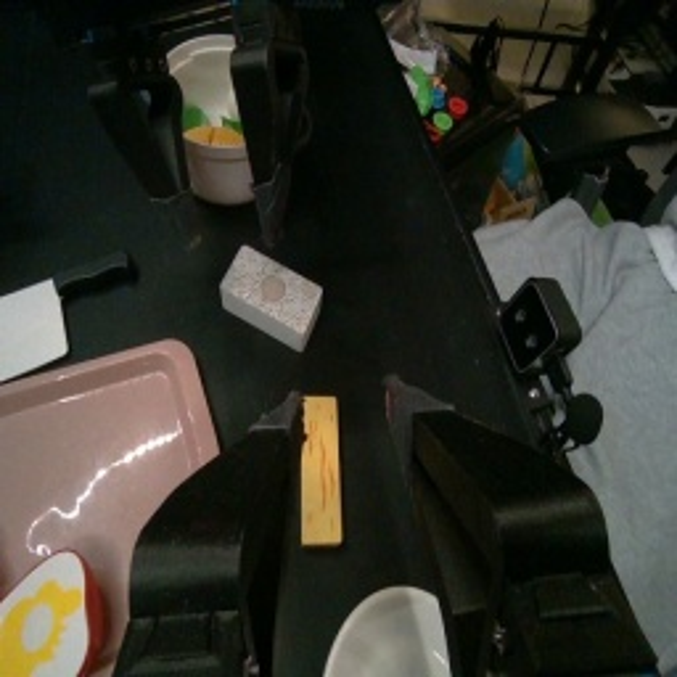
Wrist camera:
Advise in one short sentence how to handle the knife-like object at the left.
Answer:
Grip it by its black handle and keep clear of the blade.
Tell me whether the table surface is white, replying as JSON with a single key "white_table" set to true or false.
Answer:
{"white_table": false}
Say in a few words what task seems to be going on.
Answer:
Robot grippers picking up tabletop objects
From where this photo was taken, how far away is the yellow stick near (x=323, y=469)? In cm, please.
Answer:
31.3cm.
When you look at this photo, can you tell me which of the two, the spot at pixel (x=509, y=273) or the spot at pixel (x=75, y=371), is positioned farther away from the camera that took it?
Answer:
The spot at pixel (x=509, y=273).
Estimate depth: the spot at pixel (x=559, y=88). In cm, please.
Answer:
276.3cm.
